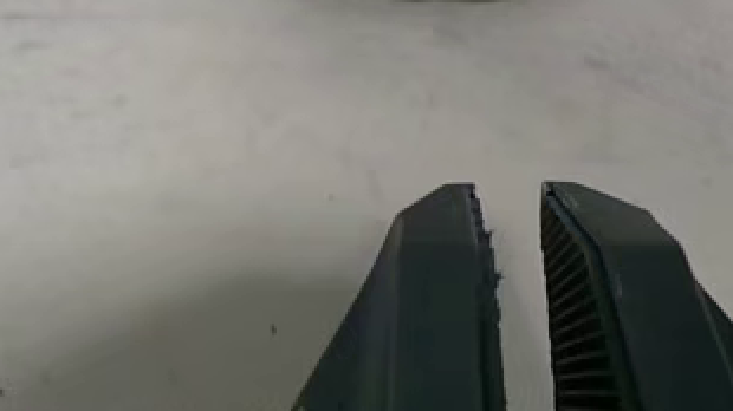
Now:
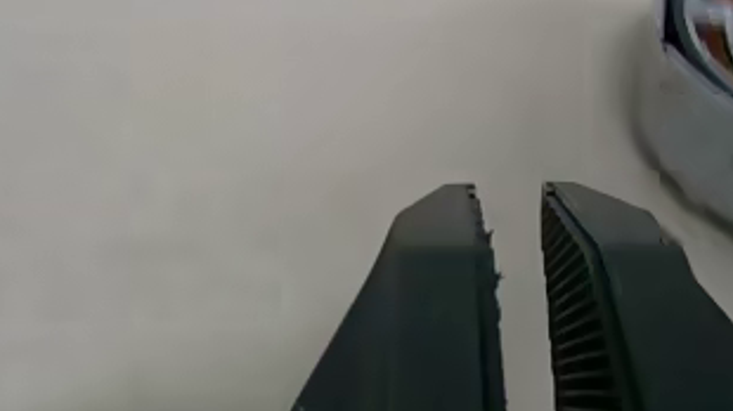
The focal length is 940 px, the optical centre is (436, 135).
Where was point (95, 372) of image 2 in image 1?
[25, 104]
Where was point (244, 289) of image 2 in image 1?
[200, 39]
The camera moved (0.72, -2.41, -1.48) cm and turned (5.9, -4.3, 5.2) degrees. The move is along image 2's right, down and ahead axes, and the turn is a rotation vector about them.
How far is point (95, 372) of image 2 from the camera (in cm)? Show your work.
Match in image 1: (25, 104)
Lens distortion: small
Corrected for the turn = (25, 104) rotated by (-5.9, 4.3, -5.2) degrees = (108, 234)
Disparity in y = 234 - 372 = -138 px
Pixels from centre = 234 - 135 = 99 px
Depth = (focal length × move down - pixels from centre × move ahead) / disparity = (940 × (-2.41) - 99 × (-1.48)) / (-138) = (-2265.4 - (-146.52)) / (-138) = -2118.88 / (-138) = 15.4 cm
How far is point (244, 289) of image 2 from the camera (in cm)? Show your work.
Match in image 1: (200, 39)
Lens distortion: small
Corrected for the turn = (200, 39) rotated by (-5.9, 4.3, -5.2) degrees = (271, 155)
Disparity in y = 155 - 289 = -134 px
Pixels from centre = 155 - 135 = 20 px
Depth = (focal length × move down - pixels from centre × move ahead) / disparity = (940 × (-2.41) - 20 × (-1.48)) / (-134) = (-2265.4 - (-29.6)) / (-134) = -2235.8 / (-134) = 16.7 cm
